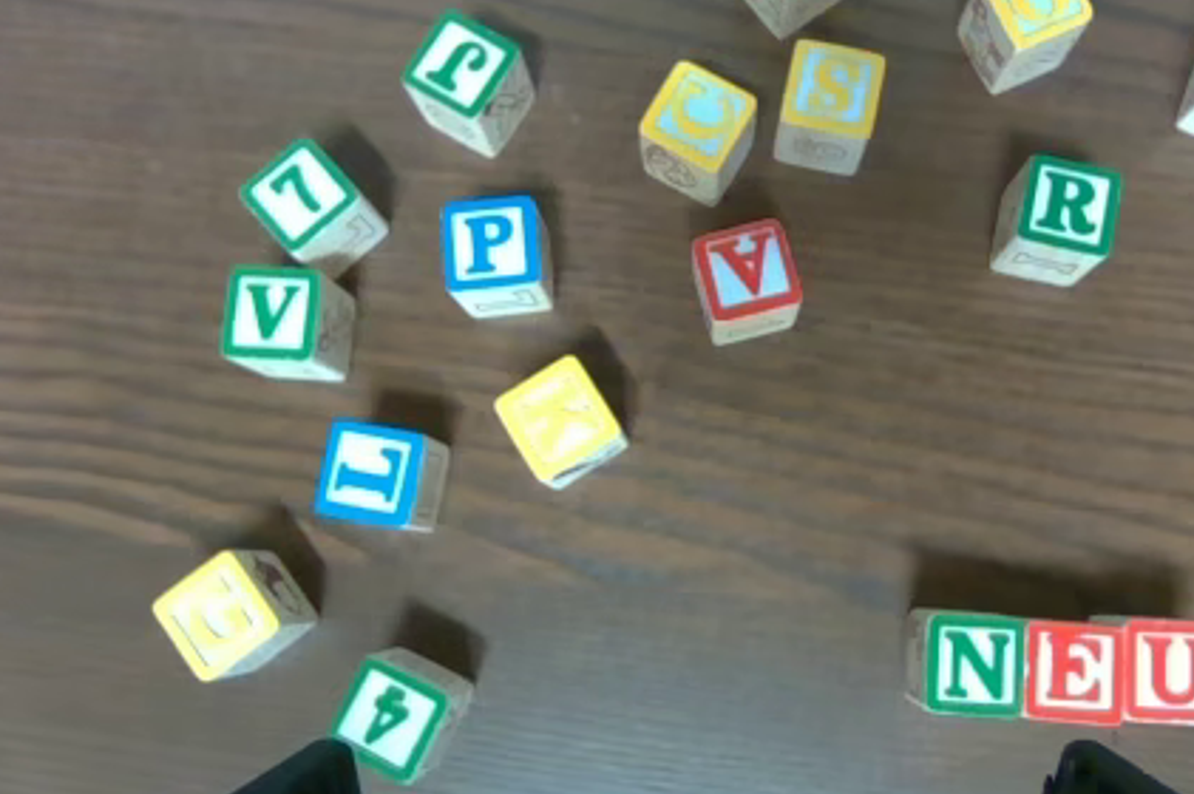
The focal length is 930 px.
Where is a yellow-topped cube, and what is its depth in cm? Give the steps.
Location: (554, 412)
Edge pixels: (532, 379), (588, 468)
Size in pixels = sqrt((588 - 532)**2 + (468 - 379)**2) = 105 px
True size ~ 3.3 cm
Distance from the camera = focal length * true size / size in pixels = 930 * 3.3 / 105 = 29.2 cm
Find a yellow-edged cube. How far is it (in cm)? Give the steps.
Location: (699, 126)
Edge pixels: (649, 106), (744, 159)
Size in pixels = sqrt((744 - 649)**2 + (159 - 106)**2) = 109 px
True size ~ 3.5 cm
Distance from the camera = focal length * true size / size in pixels = 930 * 3.5 / 109 = 29.9 cm
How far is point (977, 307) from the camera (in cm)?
31.9
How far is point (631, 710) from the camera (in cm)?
30.6
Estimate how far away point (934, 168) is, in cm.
32.5
